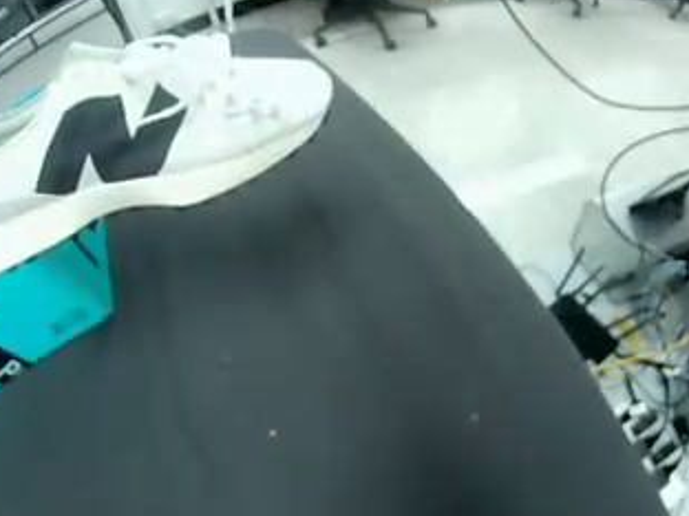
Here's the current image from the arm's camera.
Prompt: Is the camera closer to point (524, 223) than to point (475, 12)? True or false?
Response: True

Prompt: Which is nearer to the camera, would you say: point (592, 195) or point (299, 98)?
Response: Looks like point (299, 98).

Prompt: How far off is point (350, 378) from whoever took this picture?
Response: Maybe 1.3 feet.

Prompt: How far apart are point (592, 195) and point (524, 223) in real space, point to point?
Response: It comes to 1.1 feet.

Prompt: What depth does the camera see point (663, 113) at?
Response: About 6.0 feet.

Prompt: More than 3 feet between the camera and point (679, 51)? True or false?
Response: True

